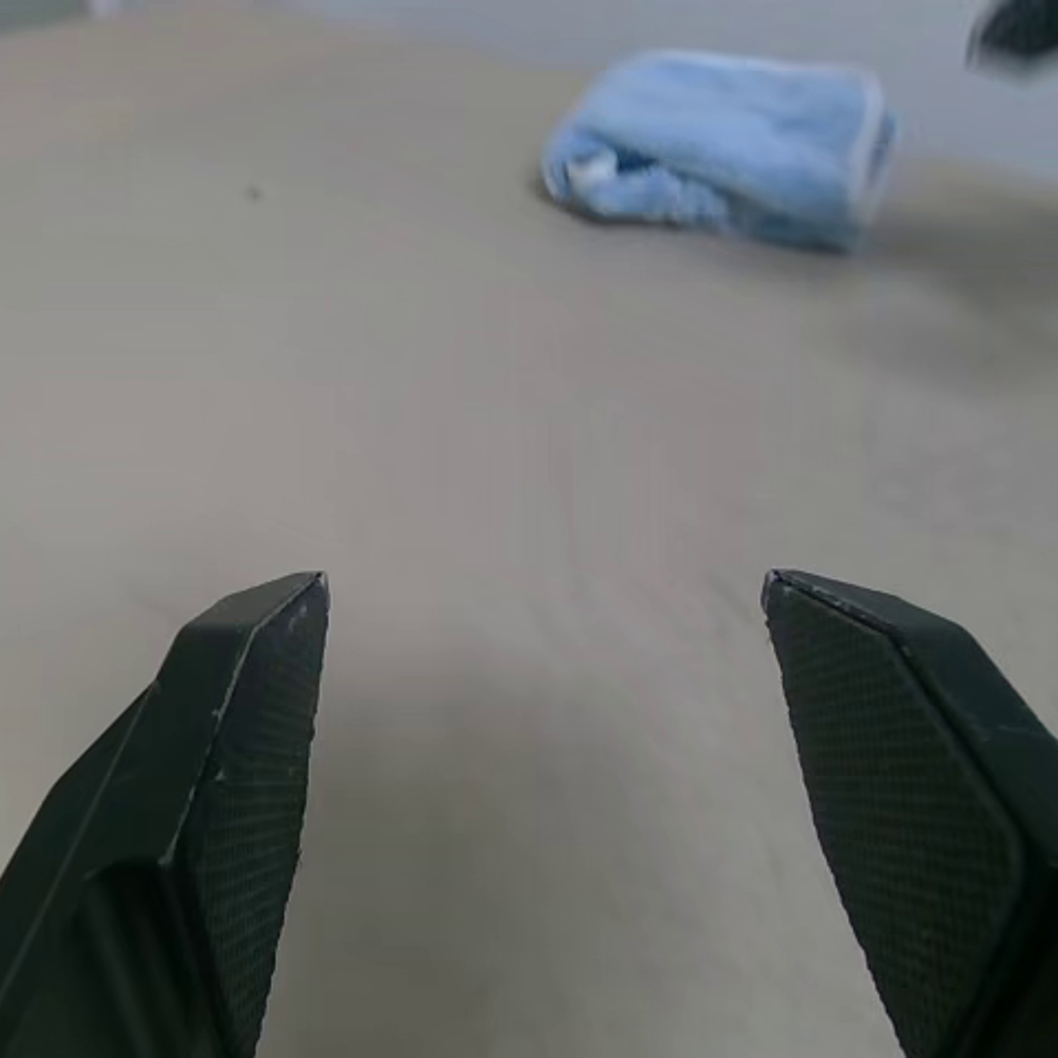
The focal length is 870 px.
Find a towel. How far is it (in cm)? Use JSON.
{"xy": [726, 144], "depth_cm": 37.2}
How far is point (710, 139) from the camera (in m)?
0.374
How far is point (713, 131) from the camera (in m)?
0.376
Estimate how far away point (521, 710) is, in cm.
18.5
